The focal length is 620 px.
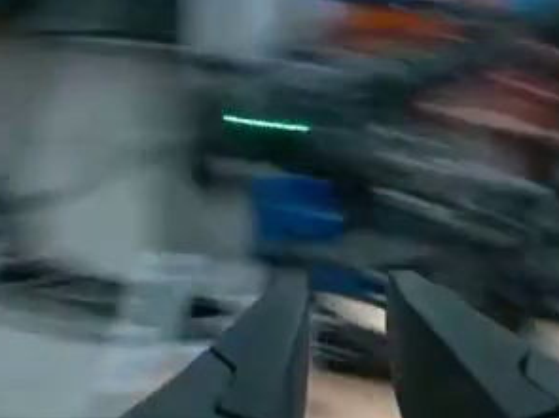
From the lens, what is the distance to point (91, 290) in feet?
2.495

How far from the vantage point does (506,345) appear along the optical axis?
75 millimetres

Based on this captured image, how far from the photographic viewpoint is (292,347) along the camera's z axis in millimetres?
75

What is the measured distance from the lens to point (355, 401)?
0.630 m

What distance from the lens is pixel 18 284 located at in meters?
0.791

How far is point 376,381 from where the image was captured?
66.6 cm

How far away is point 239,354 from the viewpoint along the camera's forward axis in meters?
0.073

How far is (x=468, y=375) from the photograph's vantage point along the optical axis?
7.0 cm
